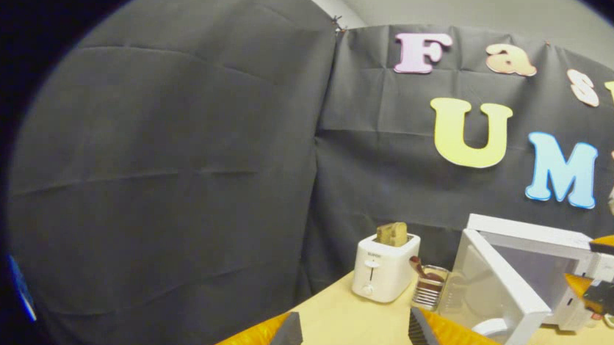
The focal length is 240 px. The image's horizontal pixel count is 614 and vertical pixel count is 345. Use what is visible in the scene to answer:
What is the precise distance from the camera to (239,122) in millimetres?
792

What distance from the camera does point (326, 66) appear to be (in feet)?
3.73

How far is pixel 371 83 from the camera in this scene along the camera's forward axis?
1.08m

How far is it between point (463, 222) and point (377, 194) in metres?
0.39

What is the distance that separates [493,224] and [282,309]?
3.074ft

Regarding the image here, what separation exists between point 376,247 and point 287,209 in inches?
19.09

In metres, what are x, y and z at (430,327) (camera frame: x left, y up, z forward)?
(-0.062, -0.092, 0.085)

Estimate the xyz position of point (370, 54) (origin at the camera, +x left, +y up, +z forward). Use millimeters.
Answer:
(-301, 761, 1122)

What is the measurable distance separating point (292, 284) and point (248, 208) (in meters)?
0.47

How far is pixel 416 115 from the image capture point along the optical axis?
932 mm

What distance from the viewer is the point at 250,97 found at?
0.82 m

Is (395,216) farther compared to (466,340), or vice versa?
(395,216)

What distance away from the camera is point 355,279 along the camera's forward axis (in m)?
0.57

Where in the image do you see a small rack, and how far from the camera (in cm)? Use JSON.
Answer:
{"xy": [427, 288], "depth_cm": 47.2}

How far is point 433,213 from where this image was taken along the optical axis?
32.63 inches

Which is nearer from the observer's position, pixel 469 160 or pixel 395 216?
pixel 469 160

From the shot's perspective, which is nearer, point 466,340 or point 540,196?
point 466,340

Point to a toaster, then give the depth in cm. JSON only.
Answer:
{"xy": [385, 267], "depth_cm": 51.5}

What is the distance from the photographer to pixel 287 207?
958mm
